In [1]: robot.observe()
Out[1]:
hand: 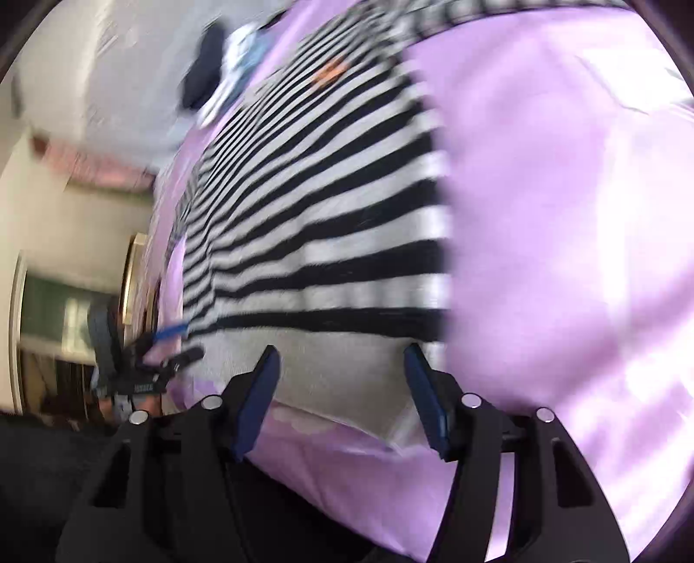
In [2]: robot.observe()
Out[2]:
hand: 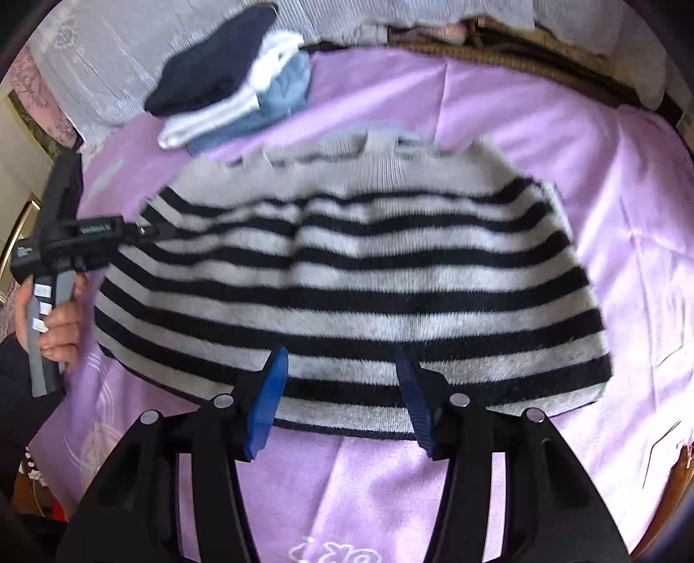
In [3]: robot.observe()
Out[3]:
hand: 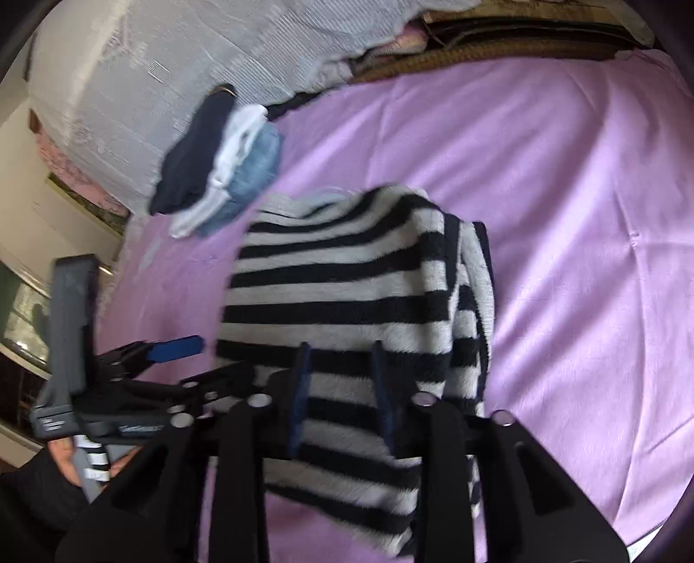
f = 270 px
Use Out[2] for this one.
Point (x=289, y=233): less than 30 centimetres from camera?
Yes.
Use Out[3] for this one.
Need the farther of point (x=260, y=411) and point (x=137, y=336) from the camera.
Point (x=137, y=336).
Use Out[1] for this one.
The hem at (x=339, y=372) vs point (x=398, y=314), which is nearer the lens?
Point (x=398, y=314).
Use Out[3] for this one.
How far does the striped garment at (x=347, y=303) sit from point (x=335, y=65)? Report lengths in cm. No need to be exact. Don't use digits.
Fifty-two centimetres.
